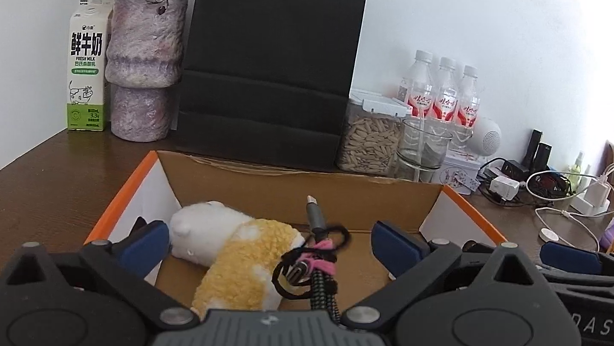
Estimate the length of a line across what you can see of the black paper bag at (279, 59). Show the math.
Physical size ~ 25.2 cm
Edges: (188, 44), (352, 72)
Size in pixels = sqrt((352 - 188)**2 + (72 - 44)**2) = 166 px
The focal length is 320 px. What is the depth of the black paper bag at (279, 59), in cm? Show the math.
Distance = focal length * physical size / size in pixels = 320 * 25.2 / 166 = 48.6 cm
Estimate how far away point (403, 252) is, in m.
0.109
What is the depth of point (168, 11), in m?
0.443
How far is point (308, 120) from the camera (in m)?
0.489
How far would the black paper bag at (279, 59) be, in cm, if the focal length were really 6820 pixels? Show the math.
Distance = focal length * physical size / size in pixels = 6820 * 25.2 / 166 = 1035.3 cm
